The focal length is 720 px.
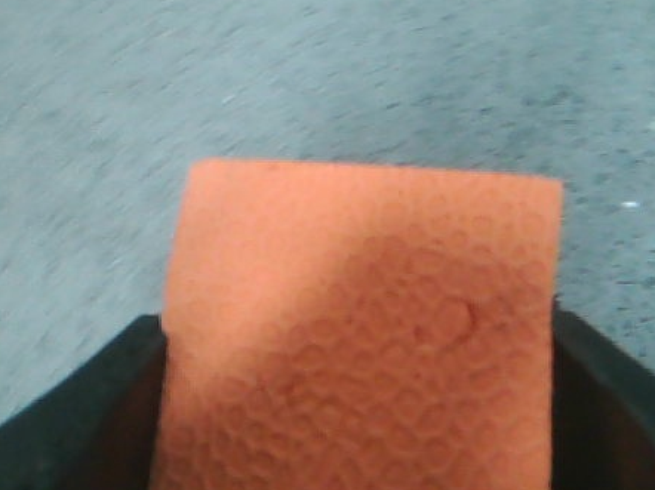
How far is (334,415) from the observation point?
0.326 ft

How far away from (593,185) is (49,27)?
20.7cm

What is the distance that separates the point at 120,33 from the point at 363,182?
0.643 ft

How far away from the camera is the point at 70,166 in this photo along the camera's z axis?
260mm

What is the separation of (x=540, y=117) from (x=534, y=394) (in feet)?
0.496

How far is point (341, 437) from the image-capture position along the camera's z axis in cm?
9.8

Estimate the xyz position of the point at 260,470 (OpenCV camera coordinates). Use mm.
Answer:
(-9, 30, 100)

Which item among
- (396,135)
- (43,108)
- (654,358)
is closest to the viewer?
(654,358)

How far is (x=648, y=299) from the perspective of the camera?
8.17 inches

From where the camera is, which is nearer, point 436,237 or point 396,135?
point 436,237

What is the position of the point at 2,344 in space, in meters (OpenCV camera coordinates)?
(-0.107, 0.032, 0.247)

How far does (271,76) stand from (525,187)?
0.165m

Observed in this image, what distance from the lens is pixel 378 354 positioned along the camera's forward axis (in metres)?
0.100

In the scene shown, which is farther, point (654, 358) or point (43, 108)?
point (43, 108)

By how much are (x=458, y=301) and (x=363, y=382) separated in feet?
0.056

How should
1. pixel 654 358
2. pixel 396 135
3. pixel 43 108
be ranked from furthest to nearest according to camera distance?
pixel 43 108 → pixel 396 135 → pixel 654 358

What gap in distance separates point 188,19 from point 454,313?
0.203 meters

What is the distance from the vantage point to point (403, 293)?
102mm

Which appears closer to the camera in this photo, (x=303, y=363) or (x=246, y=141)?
(x=303, y=363)

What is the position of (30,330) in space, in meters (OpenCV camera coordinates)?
(-0.097, 0.028, 0.246)

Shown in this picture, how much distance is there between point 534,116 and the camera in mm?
229

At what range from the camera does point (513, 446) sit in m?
0.094

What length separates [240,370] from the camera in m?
0.104
